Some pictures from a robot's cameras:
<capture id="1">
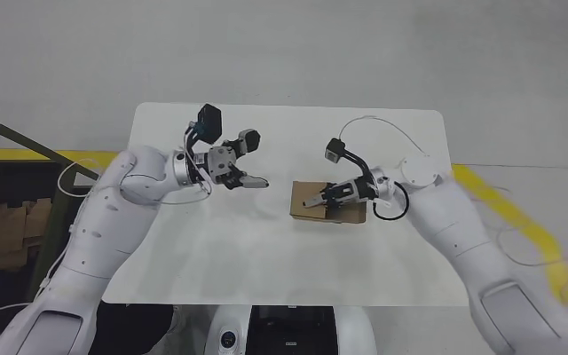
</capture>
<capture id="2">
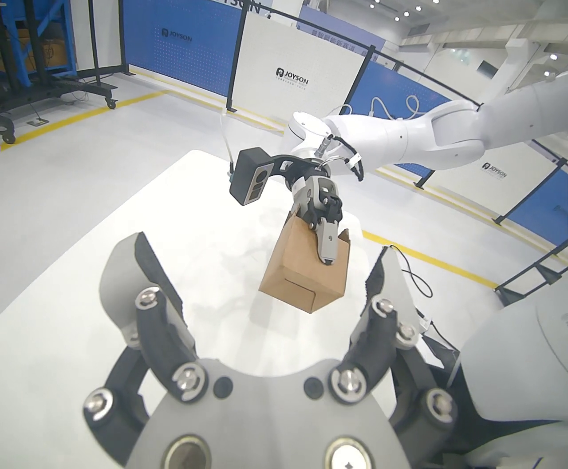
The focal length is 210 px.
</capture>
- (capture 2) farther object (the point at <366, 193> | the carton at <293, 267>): the point at <366, 193>
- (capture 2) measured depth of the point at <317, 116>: 8.9 feet
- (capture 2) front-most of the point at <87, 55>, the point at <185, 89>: the point at <87, 55>
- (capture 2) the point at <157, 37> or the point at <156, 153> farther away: the point at <157, 37>
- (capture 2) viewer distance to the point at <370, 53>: 7.1 feet
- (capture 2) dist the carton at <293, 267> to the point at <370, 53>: 9.8 feet
